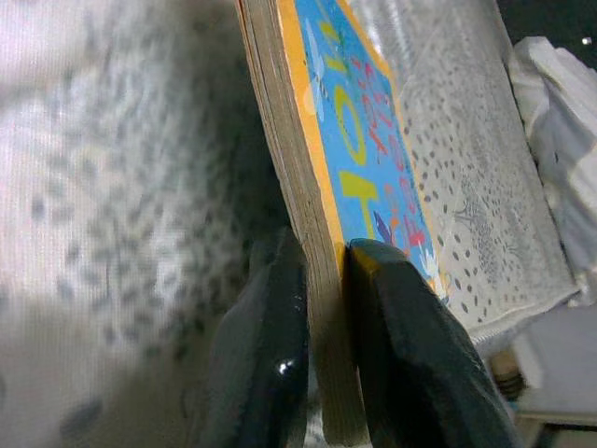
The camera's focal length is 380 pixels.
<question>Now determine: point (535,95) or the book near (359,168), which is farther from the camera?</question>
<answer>Point (535,95) is further.</answer>
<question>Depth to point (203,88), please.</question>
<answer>Close to 0.134 m.</answer>
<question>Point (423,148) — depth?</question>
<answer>It's 0.304 m away.</answer>
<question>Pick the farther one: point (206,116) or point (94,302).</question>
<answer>Looks like point (206,116).</answer>
